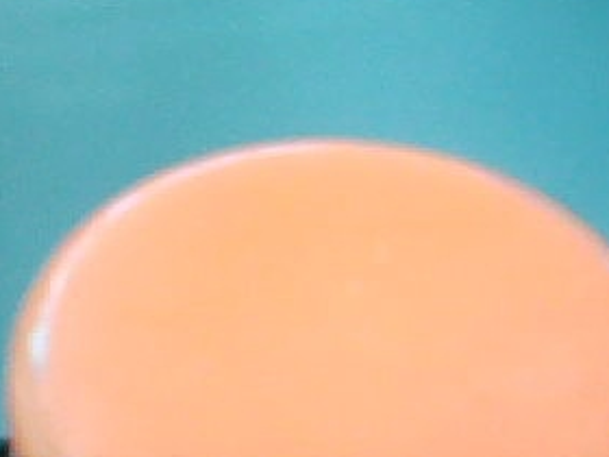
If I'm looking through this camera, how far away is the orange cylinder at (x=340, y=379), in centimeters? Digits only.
8.1
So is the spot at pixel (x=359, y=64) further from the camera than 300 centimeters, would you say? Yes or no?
No
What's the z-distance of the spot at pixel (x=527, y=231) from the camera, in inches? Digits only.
3.6
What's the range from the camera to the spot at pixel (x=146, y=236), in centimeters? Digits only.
9.1
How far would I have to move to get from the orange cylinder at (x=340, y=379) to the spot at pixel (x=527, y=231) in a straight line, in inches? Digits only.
0.9
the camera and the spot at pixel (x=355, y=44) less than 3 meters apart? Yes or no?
Yes
